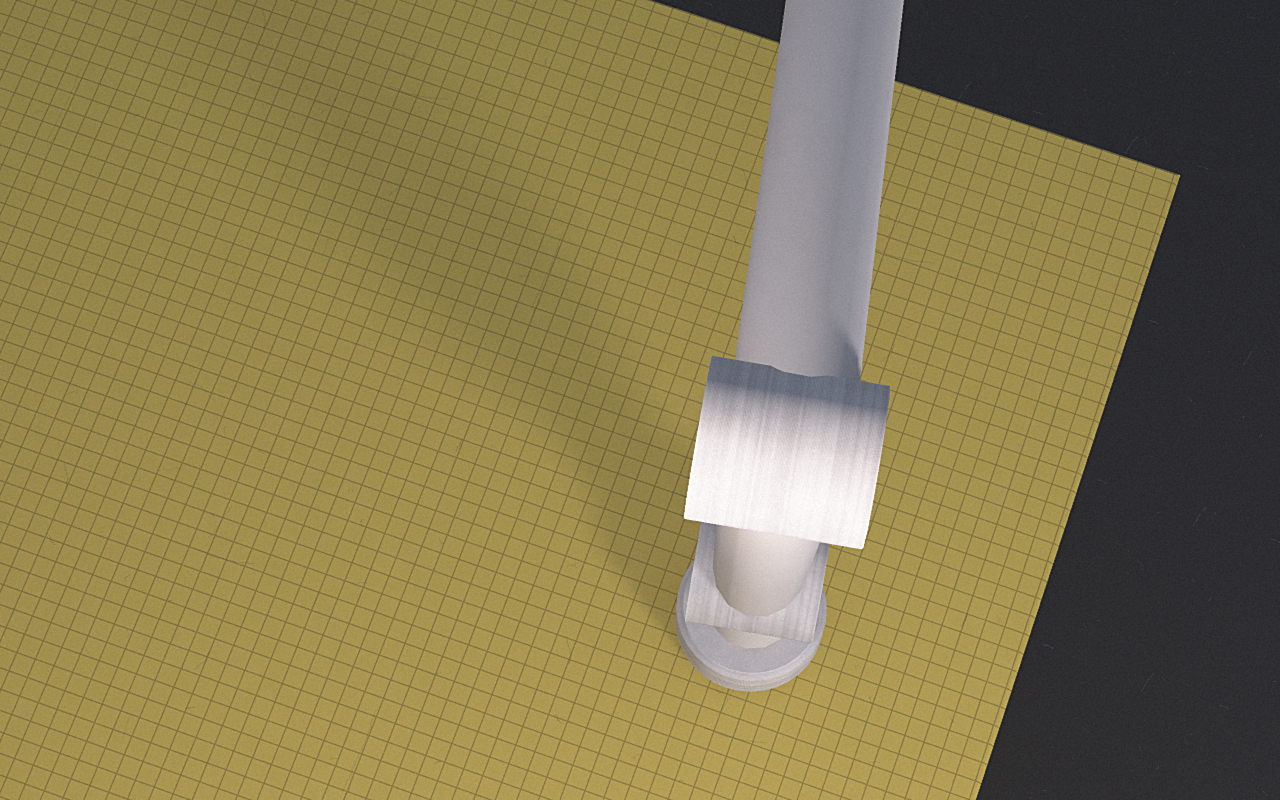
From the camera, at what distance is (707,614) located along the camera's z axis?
1.944 metres

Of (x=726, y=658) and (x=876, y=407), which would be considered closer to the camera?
(x=876, y=407)

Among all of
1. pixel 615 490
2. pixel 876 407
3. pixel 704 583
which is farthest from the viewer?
pixel 615 490

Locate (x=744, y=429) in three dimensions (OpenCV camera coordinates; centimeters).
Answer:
(4.3, 1.2, 136.7)

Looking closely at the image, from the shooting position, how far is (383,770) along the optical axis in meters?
2.029

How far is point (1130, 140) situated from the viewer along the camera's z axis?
291.1cm

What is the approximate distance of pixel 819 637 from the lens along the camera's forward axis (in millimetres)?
2029

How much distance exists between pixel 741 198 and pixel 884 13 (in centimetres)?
64.3

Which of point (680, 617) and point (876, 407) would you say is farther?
point (680, 617)

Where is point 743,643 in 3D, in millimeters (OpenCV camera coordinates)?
(62, 146, 2014)

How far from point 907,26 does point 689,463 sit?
3.100 feet

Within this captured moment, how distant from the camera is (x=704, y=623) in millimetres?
1954

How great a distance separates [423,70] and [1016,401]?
1.444ft

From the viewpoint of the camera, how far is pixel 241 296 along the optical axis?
212.6 cm

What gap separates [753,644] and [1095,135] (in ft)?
3.370

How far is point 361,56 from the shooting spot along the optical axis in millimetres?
2182

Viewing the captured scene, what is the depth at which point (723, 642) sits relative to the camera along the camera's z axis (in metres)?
2.023

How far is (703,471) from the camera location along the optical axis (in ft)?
4.493

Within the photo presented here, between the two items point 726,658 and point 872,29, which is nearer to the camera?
point 872,29

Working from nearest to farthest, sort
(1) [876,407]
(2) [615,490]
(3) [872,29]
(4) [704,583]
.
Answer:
(1) [876,407] < (3) [872,29] < (4) [704,583] < (2) [615,490]

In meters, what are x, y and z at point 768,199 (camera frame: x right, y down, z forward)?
(0.056, -0.087, 1.457)

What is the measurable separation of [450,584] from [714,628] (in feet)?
0.555

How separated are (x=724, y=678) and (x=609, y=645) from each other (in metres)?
0.078
